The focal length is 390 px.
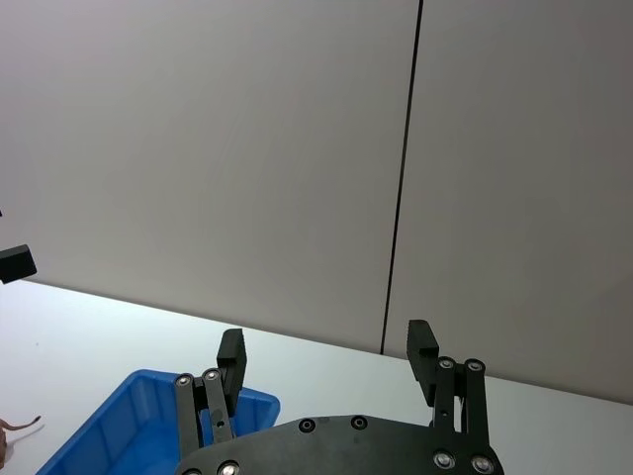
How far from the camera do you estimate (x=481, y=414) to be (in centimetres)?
12.5

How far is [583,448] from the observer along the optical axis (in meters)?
0.447

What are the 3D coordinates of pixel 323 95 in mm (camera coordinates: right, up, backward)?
(11, 176, -481)

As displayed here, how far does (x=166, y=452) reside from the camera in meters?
0.427

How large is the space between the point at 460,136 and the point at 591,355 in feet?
1.094

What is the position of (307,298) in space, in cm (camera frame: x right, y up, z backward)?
(-1.3, -9.3, -60.0)

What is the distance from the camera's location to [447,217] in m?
0.489

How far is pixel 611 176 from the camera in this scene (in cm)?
41.6

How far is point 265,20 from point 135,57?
0.200 m

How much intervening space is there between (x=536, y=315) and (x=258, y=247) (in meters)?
0.393

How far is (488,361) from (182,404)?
521 millimetres

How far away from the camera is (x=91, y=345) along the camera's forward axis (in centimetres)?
59.0

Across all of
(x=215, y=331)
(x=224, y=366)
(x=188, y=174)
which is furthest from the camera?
(x=215, y=331)

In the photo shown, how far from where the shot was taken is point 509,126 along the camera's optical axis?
43.0 centimetres

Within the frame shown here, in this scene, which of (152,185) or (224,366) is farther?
(152,185)

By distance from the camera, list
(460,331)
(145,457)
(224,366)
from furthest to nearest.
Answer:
(460,331) > (145,457) > (224,366)

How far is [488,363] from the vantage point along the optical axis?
550 millimetres

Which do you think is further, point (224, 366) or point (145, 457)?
point (145, 457)

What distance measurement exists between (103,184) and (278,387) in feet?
1.401

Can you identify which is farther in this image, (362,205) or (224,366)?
(362,205)

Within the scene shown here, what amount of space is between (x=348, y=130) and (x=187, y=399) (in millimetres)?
410

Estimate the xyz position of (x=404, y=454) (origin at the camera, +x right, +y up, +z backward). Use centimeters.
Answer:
(2.2, -5.3, -9.4)

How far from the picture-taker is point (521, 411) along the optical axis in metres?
0.494
